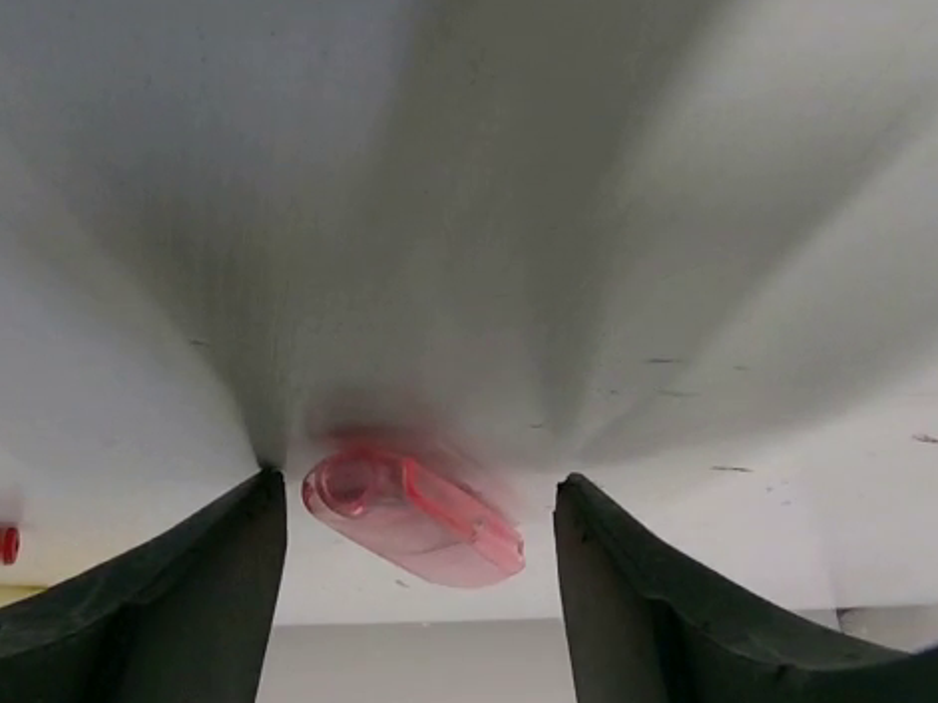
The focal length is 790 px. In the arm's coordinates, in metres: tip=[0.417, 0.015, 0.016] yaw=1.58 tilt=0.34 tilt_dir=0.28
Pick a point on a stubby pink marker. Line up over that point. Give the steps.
Stubby pink marker: at (411, 512)
Where the gripper would land: (416, 481)
Error right in the picture ≈ -0.001 m
Error up in the picture ≈ 0.008 m (measured in the arm's xy plane; from this camera angle, the point appears below the landing spot)
Picture right, in the arm's axes = (cos(yaw), sin(yaw)) = (cos(1.58), sin(1.58)) = (-0.009, 1.000)
Picture up, in the arm's axes = (-sin(yaw), cos(yaw)) = (-1.000, -0.009)
Move = error right · picture right + error up · picture up = -0.001 · (-0.009, 1.000) + 0.008 · (-1.000, -0.009) = (-0.008, -0.001) m
Target = tip + move = (0.417, 0.015) + (-0.008, -0.001) = (0.409, 0.014) m
Distance to move = √((-0.008)² + (-0.001)²) = 0.008 m
Already lined up (within 0.02 m)? 0.008 < 0.02, so yes
